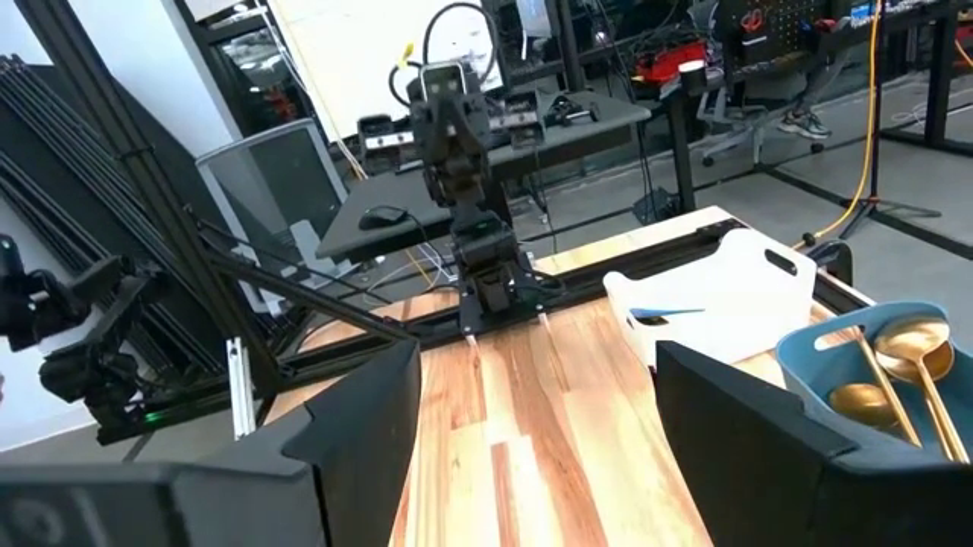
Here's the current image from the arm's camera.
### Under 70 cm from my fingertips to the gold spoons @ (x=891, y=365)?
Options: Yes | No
Yes

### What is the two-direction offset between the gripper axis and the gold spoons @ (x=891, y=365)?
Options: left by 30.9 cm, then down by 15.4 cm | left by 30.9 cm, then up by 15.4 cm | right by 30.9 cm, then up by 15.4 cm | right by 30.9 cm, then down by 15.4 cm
right by 30.9 cm, then down by 15.4 cm

